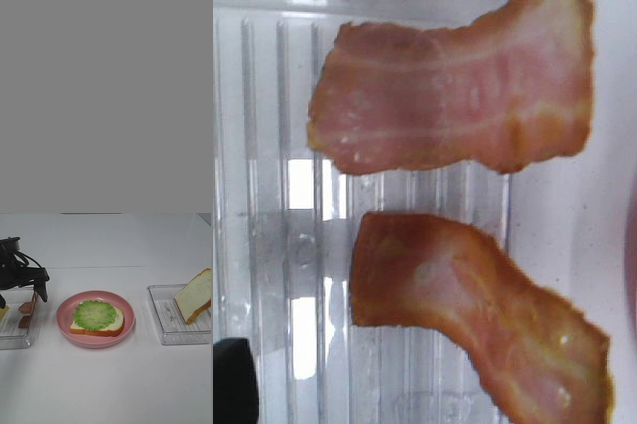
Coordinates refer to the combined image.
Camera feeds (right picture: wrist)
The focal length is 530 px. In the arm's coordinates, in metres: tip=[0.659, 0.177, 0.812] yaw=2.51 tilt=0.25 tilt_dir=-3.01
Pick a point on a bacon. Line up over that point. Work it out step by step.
Bacon: at (482, 343)
Spot straight below the gripper: (431, 287)
Offset right in the image ≈ 0.013 m
Offset up in the image ≈ -0.011 m
Image right, in the arm's axes = (cos(yaw), sin(yaw)) = (cos(2.51), sin(2.51)) = (-0.807, 0.590)
Image up, in the arm's axes = (-sin(yaw), cos(yaw)) = (-0.590, -0.807)
Move = offset right × image right + offset up × image up = 0.013 × (-0.807, 0.590) + (-0.011) × (-0.590, -0.807) = (-0.004, 0.017) m
New position = tip + move = (0.659, 0.177) + (-0.004, 0.017) = (0.655, 0.194) m
Distance to move = √((-0.004)² + 0.017²) = 0.017 m
Lined up already (within 0.02 m)? 0.017 < 0.02, so yes
